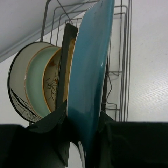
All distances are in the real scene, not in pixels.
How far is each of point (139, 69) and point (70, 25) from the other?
0.794 feet

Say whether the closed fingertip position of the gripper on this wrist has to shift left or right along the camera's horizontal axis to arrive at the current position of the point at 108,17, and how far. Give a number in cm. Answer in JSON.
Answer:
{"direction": "right", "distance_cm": 2.0}

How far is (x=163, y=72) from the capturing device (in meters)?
0.377

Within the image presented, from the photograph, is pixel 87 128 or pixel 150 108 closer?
pixel 87 128

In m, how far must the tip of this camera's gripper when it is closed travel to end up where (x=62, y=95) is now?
0.106

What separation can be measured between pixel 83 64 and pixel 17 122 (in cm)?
51.2

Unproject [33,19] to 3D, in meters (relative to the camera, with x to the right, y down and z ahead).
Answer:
(-0.200, -0.253, 0.538)

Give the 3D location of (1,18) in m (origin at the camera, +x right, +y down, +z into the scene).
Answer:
(-0.298, -0.235, 0.493)

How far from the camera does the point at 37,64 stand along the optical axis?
303 millimetres

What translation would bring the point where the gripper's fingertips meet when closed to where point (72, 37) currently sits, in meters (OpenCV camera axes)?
(-0.020, -0.112, 0.124)

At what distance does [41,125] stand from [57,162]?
2.6 centimetres

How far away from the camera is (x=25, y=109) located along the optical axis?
0.310 metres

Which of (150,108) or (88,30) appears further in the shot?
(150,108)

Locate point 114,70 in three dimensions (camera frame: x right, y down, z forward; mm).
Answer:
(95, -43, 422)

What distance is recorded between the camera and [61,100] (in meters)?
0.246

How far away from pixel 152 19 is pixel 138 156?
0.479m

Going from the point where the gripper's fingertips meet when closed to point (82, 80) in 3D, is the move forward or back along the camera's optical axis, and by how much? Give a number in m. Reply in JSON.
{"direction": "back", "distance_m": 0.061}

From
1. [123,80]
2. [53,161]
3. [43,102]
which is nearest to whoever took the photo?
[53,161]

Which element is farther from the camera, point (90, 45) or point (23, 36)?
point (23, 36)

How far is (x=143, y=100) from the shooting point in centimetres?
38.2

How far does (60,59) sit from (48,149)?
0.203 m

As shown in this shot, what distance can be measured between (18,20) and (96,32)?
546 millimetres

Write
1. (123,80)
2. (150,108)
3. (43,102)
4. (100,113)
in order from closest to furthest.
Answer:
(100,113) → (43,102) → (150,108) → (123,80)

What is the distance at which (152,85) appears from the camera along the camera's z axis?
1.250 ft

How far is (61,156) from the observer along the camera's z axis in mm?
92

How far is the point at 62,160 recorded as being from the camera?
0.312ft

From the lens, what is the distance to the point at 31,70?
0.293 m
